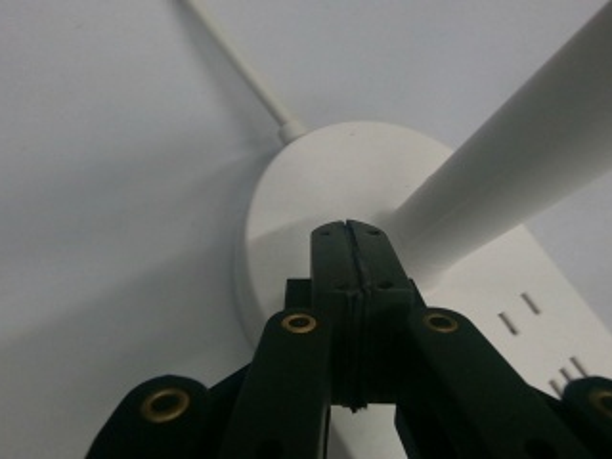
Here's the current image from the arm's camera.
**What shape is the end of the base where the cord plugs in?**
Rounded, like part of a circle

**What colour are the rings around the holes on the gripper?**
They are a brassy gold colour.

**Could you work out the distance between the post at (532, 134) and point (167, 224)? Roughly is fine.**
approx. 11 cm

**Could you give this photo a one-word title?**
Gripper

